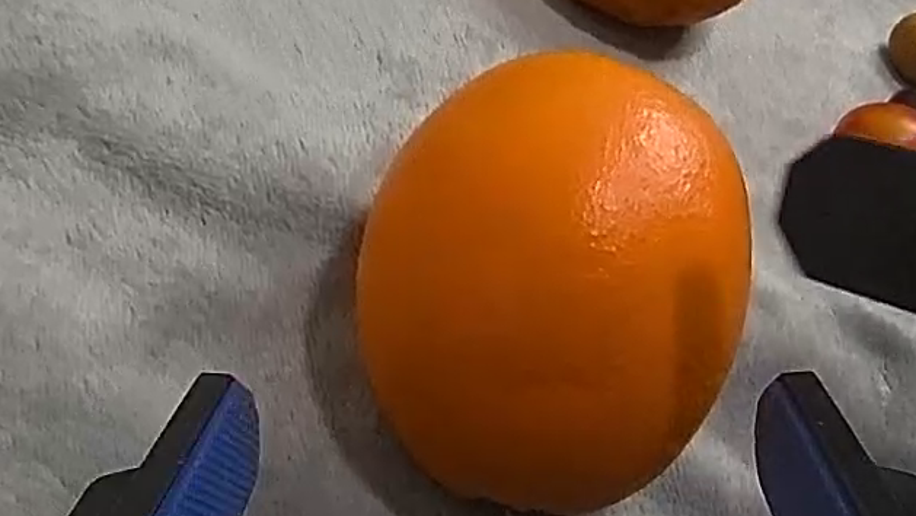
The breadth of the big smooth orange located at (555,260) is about six centimetres.
